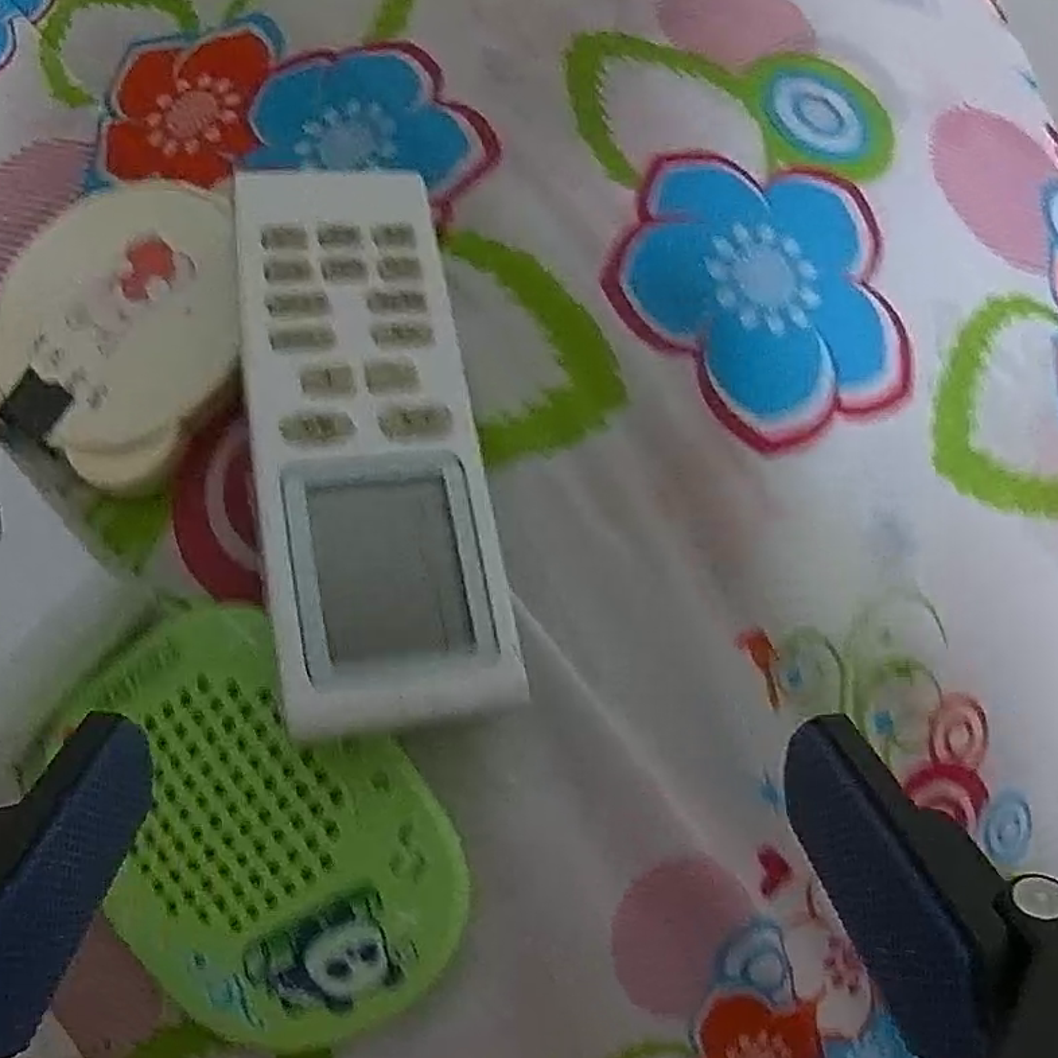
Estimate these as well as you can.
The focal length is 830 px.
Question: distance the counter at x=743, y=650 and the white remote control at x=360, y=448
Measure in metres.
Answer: About 0.090 m.

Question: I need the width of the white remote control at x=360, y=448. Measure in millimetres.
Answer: It measures about 43 mm.

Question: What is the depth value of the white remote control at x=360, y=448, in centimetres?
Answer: About 15.5 cm.

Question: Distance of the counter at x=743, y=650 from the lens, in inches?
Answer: Around 6.6 in.

